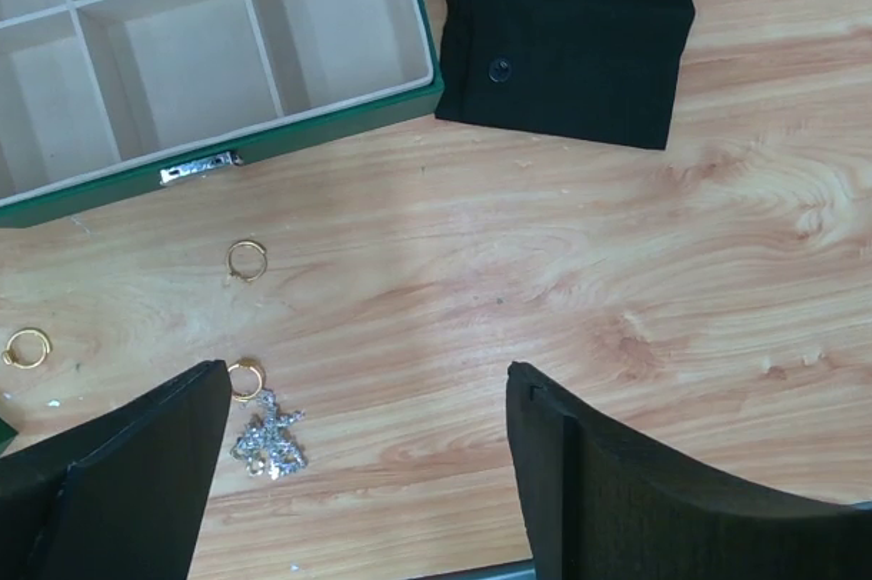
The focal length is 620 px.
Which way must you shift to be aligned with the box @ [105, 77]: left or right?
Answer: left
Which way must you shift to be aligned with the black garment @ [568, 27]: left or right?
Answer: right
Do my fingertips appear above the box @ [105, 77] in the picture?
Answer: no
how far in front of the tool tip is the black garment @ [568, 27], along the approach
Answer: approx. 22.7 centimetres
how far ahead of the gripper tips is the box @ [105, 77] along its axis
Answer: approx. 19.3 centimetres
